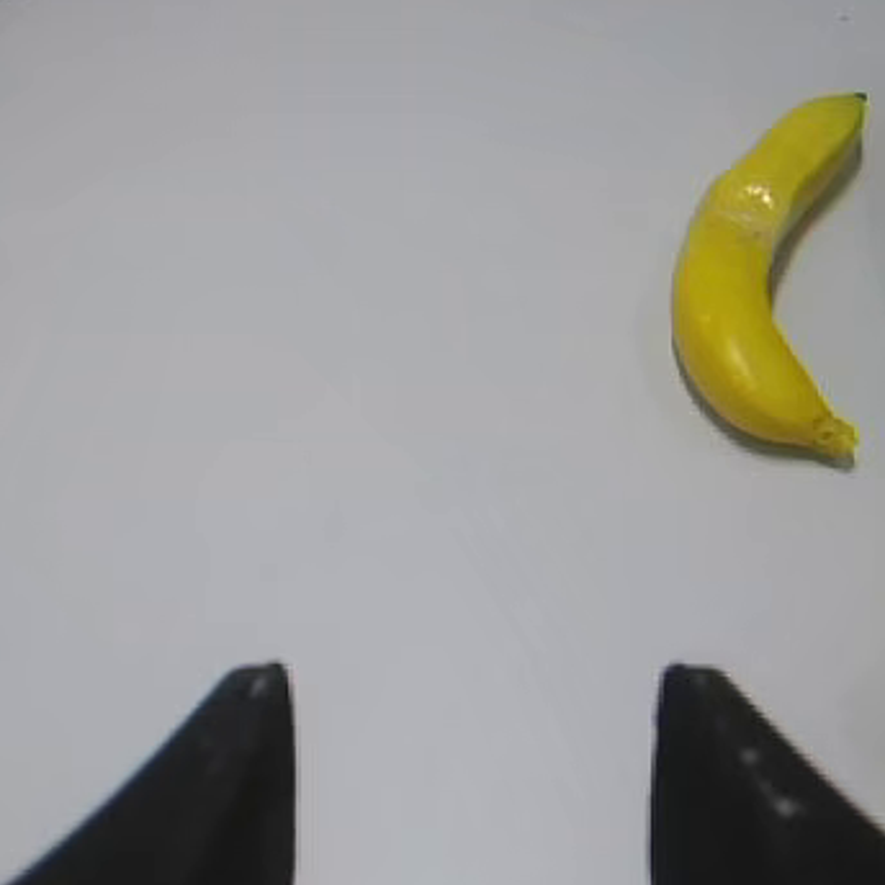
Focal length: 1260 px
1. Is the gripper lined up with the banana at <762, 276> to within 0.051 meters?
no
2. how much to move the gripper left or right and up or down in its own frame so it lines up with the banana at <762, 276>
11.7 centimeters to the right; 4.8 centimeters down.
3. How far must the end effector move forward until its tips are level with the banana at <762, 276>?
Roughly 37.2 centimeters.
